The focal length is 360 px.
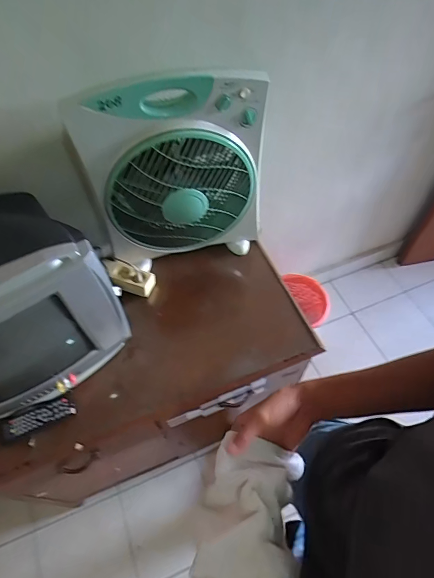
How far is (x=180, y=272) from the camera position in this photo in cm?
97.9

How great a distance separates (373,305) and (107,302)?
4.660 feet

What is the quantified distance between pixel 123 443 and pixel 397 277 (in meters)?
1.534

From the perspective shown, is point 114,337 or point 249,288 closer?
point 114,337

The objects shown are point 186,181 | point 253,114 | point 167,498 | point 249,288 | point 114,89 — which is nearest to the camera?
point 114,89

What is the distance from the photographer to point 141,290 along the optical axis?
0.919m

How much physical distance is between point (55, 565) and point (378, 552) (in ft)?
4.212

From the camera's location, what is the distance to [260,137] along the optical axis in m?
0.773

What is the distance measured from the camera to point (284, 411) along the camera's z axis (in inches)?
18.48

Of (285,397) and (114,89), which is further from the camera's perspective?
(114,89)

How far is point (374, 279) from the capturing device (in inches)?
70.20

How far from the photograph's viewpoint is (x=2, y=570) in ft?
3.854

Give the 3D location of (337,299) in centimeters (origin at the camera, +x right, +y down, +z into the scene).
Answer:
(57.6, 4.9, 172.6)

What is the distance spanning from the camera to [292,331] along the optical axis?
33.96 inches

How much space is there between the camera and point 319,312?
5.000 ft

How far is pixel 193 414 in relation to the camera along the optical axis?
88.1cm

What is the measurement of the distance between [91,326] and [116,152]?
0.341 meters

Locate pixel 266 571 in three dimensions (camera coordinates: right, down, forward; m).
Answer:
(0.052, 0.298, 0.382)

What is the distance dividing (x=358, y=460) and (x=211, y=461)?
96.7 centimetres

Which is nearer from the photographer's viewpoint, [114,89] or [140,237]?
[114,89]

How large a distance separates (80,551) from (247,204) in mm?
1247

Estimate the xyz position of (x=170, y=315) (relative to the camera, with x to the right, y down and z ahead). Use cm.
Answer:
(-11.8, 6.9, 92.6)

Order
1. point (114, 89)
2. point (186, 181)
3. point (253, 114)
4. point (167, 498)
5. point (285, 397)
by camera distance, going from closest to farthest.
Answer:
point (285, 397) < point (114, 89) < point (253, 114) < point (186, 181) < point (167, 498)
